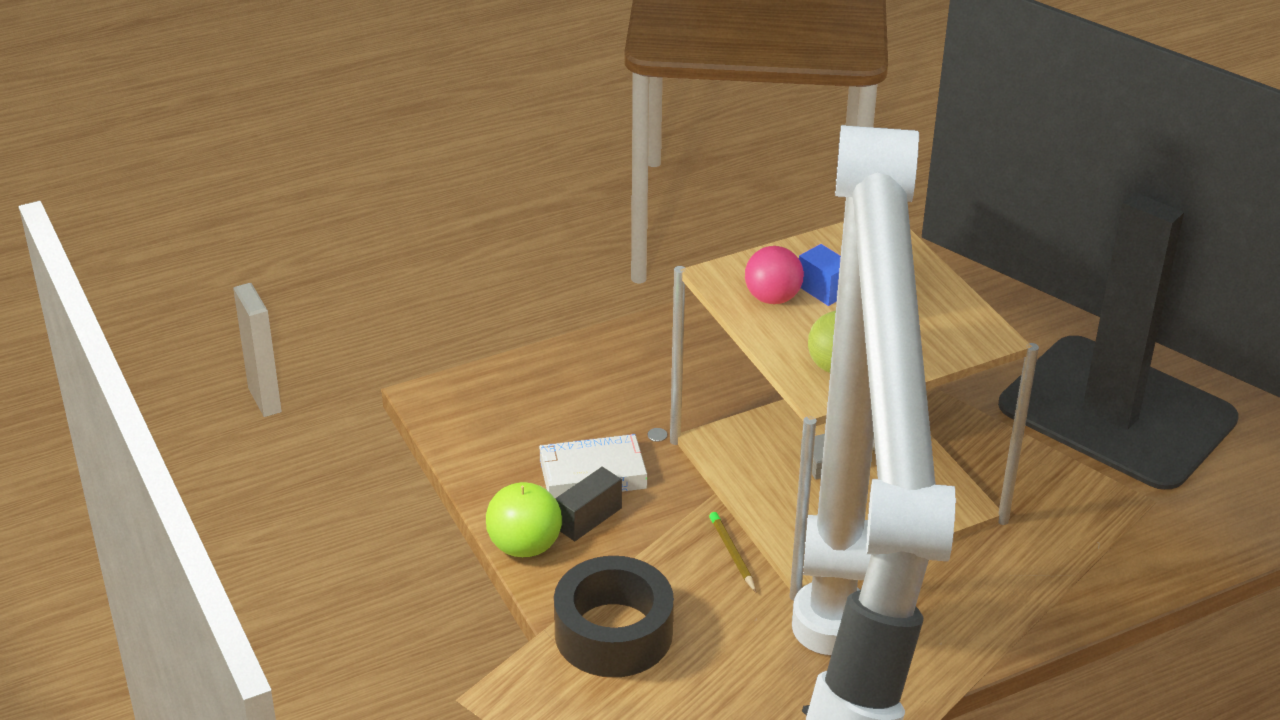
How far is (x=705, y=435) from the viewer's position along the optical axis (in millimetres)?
2112

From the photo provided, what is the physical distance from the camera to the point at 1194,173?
6.372 feet

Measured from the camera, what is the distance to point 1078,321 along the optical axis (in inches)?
90.11

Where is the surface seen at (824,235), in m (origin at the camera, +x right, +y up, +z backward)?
(0.188, 0.127, -2.024)

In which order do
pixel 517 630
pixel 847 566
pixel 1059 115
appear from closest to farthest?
pixel 847 566
pixel 1059 115
pixel 517 630

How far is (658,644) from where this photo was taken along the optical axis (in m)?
1.858

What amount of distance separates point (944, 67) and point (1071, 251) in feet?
0.770

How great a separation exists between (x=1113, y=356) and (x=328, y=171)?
2114 mm

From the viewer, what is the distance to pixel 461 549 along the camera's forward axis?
3049 mm

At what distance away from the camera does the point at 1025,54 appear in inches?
78.88

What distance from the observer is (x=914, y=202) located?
149.24 inches

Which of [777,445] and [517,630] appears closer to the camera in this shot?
[777,445]

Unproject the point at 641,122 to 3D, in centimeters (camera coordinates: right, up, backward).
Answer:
(0.3, 40.2, -336.9)

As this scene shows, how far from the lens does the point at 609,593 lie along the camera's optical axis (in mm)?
1922

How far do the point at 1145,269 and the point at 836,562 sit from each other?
1.542 ft

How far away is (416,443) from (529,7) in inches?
94.86

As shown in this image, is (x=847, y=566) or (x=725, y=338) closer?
(x=847, y=566)
